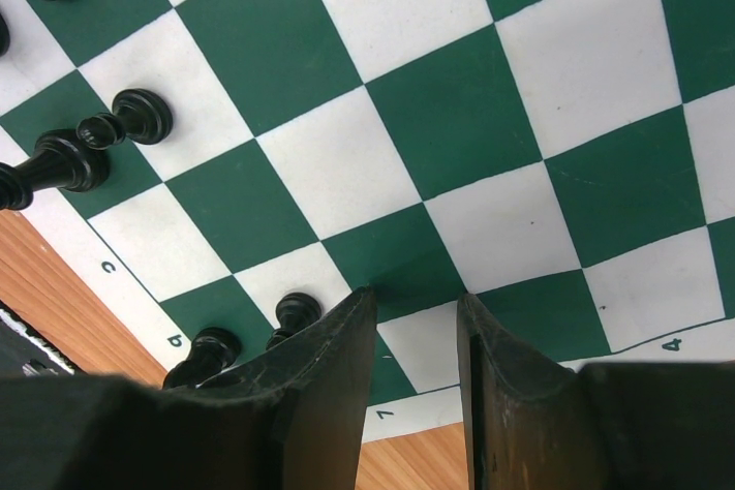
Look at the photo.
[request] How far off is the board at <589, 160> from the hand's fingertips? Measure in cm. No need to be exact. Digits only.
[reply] 7
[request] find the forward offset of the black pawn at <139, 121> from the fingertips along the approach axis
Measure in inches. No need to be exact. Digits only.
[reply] 1
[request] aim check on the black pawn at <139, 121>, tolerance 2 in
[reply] No
